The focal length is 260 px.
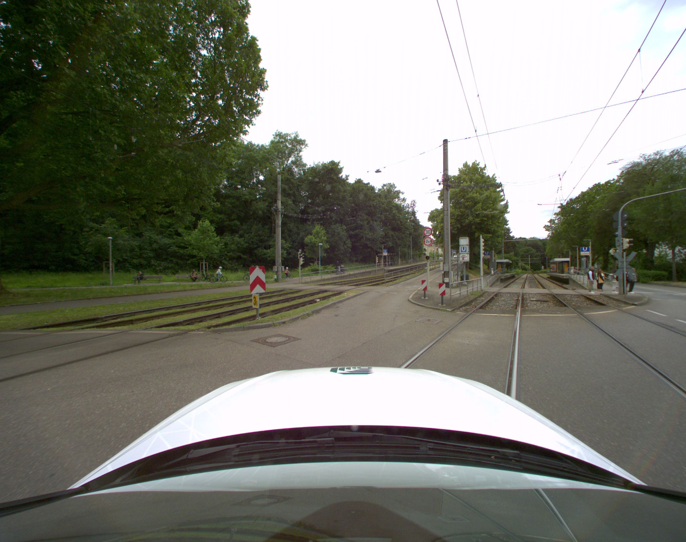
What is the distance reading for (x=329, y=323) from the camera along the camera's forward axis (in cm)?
720

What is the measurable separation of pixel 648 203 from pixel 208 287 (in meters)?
46.6

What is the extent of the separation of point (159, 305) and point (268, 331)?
27.5ft

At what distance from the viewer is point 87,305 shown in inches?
444

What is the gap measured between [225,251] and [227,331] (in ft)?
114

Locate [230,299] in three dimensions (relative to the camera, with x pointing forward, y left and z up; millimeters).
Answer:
(14435, 6575, -1649)

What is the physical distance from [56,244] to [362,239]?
39.8 metres

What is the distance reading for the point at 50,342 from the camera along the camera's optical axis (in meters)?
5.45

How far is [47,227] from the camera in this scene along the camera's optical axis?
26.6 meters

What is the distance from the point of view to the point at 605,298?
1416 centimetres

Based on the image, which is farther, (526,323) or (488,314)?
(488,314)

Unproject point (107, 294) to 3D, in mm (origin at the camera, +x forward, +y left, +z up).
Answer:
(14367, 13478, -1400)

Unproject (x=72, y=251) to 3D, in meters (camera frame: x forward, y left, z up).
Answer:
(28.52, 30.57, 1.93)

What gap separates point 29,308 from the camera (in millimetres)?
10695

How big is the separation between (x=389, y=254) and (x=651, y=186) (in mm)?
36788

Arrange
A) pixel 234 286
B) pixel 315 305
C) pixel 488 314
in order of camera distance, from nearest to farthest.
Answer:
pixel 488 314 → pixel 315 305 → pixel 234 286

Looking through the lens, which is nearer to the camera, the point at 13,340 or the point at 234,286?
the point at 13,340

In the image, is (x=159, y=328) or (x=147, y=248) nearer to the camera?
(x=159, y=328)

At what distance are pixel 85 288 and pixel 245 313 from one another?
54.7 ft

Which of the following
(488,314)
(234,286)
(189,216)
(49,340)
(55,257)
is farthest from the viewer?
(55,257)

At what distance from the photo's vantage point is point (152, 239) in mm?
33298

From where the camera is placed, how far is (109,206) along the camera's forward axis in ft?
57.2

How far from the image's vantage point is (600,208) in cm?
4178
